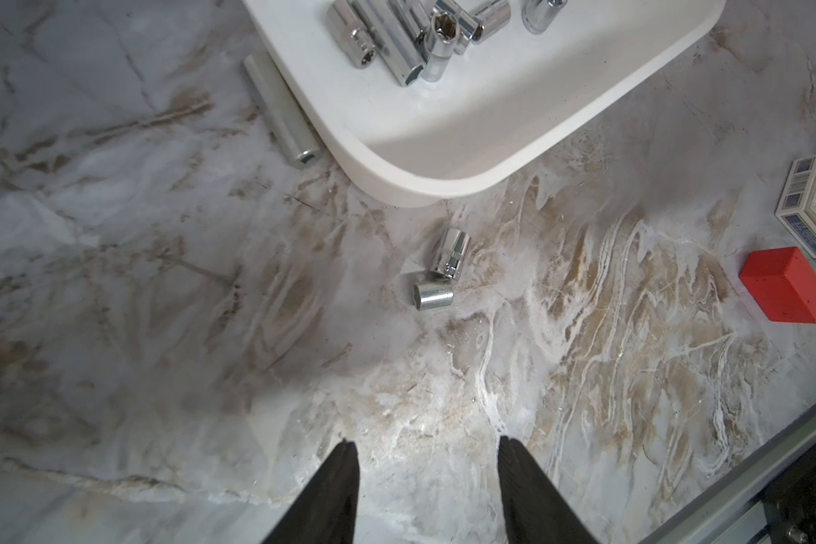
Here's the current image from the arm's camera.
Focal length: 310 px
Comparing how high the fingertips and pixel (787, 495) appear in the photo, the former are higher.
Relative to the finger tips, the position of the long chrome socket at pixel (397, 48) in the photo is higher.
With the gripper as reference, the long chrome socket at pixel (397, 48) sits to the left.
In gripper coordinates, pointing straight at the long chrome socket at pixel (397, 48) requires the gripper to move up.
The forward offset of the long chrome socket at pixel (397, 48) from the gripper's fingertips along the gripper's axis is 13.7 cm.
